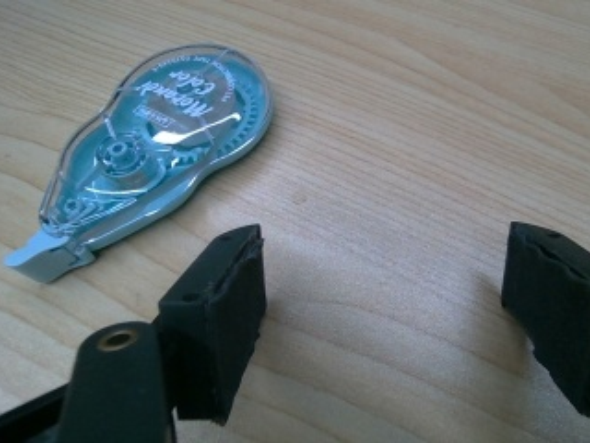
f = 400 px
Looking through the camera, the tape roller is about 4.9 in away.
Based on the photo, the length of the tape roller is estimated at 3.4 in.
